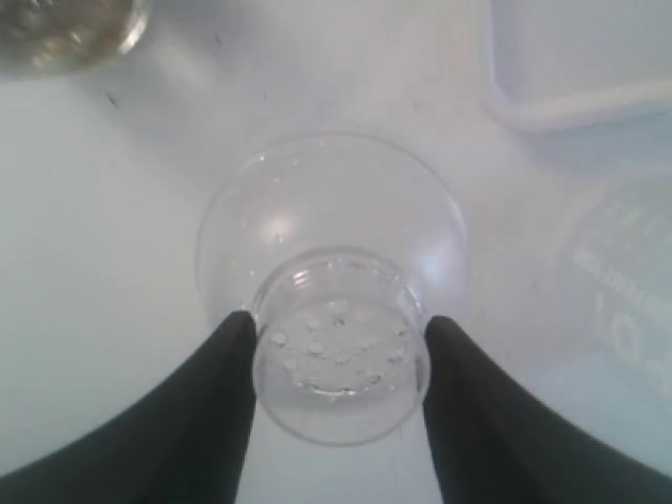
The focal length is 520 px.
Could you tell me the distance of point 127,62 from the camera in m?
0.211

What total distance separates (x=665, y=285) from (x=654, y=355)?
0.039m

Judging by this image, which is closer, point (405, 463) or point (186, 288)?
point (405, 463)

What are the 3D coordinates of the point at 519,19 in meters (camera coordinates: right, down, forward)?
(0.074, -0.085, 0.211)

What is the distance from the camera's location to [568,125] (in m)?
0.227

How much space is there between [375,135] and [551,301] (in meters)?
0.121

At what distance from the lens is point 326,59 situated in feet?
0.700

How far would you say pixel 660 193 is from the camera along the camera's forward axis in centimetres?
24.1

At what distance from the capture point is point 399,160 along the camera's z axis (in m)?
0.228

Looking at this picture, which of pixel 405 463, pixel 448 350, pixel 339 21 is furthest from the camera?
pixel 339 21

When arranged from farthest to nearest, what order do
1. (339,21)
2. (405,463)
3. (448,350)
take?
(339,21) → (448,350) → (405,463)

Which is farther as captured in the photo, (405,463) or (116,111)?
(116,111)

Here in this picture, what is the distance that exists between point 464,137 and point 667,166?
0.095 m

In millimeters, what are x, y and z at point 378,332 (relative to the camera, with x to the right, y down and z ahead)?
(9, 21, 104)

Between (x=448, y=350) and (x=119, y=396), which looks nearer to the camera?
(x=448, y=350)

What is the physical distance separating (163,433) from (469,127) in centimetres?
18.8

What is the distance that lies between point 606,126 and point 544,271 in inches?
2.80

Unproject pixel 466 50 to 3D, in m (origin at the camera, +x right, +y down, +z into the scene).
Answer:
(0.054, -0.073, 0.214)

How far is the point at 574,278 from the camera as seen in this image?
0.252 m

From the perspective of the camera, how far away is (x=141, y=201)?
0.230 metres

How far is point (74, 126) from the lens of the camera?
0.716 ft

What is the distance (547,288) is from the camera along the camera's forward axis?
0.253 metres

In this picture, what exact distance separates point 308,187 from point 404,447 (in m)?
0.169
